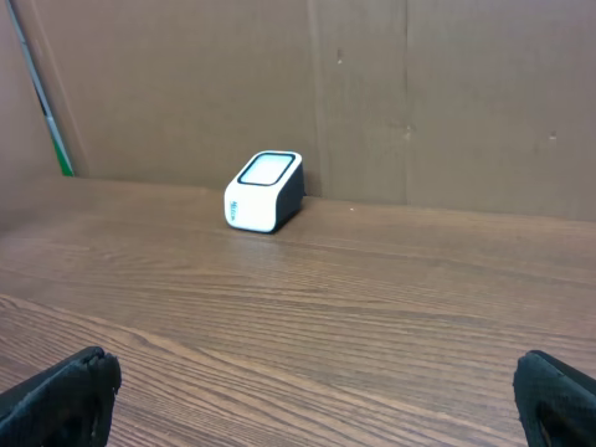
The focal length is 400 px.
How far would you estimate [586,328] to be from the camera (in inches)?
13.64

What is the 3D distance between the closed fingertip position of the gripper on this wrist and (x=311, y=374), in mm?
262

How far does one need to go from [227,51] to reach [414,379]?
59.1cm

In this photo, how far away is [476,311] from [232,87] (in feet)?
1.771

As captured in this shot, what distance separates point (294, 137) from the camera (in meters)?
0.687

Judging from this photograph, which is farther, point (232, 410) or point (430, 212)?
point (430, 212)

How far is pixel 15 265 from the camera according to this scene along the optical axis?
589 mm

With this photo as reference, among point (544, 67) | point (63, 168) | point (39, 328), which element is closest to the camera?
point (39, 328)

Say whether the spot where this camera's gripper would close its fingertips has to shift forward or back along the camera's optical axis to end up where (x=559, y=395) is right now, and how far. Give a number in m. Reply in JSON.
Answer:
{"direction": "back", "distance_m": 0.019}

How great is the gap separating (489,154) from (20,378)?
23.55 inches

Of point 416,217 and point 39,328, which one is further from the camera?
point 416,217

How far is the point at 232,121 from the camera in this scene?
0.739 m

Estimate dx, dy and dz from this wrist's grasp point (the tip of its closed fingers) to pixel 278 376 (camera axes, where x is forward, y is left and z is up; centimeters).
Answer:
(24.8, 2.2, -9.5)

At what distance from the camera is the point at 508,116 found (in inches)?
20.46

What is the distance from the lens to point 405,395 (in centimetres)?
30.8

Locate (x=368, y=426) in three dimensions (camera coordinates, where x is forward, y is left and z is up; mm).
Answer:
(289, -51, -147)

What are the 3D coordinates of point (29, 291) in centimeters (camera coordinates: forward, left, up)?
(51.9, 33.2, -8.4)

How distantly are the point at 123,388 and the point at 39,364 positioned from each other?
0.102 meters

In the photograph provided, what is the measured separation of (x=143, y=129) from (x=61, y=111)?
269mm

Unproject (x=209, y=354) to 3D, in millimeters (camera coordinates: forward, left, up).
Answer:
(377, 81, -121)

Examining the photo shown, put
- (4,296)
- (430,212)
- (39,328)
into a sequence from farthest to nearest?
(430,212) → (4,296) → (39,328)

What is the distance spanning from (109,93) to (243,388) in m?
0.763

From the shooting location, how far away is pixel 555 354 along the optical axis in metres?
0.325

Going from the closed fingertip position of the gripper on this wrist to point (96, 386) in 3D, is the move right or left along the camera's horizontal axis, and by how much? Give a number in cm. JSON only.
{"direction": "left", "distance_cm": 4.9}

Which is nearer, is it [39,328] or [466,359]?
[466,359]

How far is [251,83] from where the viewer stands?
687 mm

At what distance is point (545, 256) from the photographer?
45.7cm
